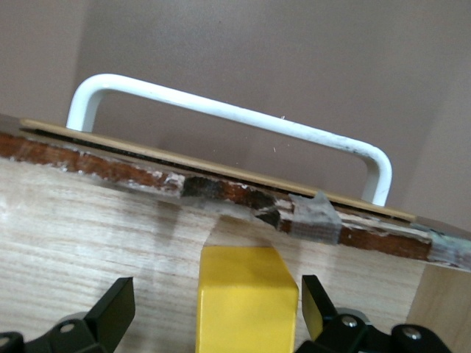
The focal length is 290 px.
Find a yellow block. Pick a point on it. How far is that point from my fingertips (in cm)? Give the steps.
Where the fingertips would meet: at (218, 281), depth: about 16.4 cm
Yellow block: at (247, 290), depth: about 12.8 cm
Forward = object depth - fingertip depth = 12.8 - 16.4 = -3.6 cm
Right of the fingertips: about 1.5 cm
Down from the fingertips: about -0.9 cm
Total distance = sqrt(forward^2 + right^2 + down^2) = sqrt((-3.6)^2 + 1.5^2 + (-0.9)^2) = 4.0 cm
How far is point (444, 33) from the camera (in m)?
0.28
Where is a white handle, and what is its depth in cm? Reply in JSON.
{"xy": [89, 95], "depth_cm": 13.1}
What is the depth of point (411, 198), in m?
0.31
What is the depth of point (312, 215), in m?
0.11
